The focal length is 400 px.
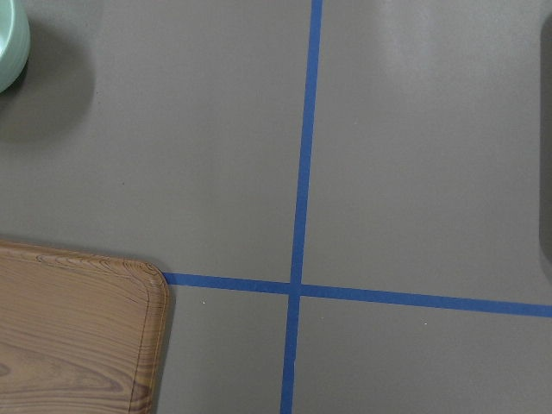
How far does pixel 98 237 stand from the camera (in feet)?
1.183

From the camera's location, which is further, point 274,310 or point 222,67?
point 222,67

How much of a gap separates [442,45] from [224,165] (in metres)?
0.227

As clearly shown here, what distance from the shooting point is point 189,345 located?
34.6 cm

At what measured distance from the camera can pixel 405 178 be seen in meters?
0.355

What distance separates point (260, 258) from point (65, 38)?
11.14 inches

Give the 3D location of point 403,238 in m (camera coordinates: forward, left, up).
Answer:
(0.349, -0.110, -0.025)

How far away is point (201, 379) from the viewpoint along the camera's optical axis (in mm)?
343

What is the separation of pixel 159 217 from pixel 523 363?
13.20 inches

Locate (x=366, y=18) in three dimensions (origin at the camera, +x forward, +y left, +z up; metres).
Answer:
(0.374, -0.084, 0.178)

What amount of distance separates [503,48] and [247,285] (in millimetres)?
315

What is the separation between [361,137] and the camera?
1.185ft

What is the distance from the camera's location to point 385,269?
1.139 ft

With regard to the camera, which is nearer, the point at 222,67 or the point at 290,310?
the point at 290,310

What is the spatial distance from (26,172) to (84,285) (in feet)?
0.406

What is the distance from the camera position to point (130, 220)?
36.1cm

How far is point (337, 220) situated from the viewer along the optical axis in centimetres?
35.4

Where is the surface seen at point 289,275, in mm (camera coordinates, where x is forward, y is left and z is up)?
(350, -11, -58)

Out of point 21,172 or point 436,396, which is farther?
point 21,172

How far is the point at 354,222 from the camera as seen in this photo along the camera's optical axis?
35.3cm

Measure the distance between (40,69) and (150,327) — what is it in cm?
26.6
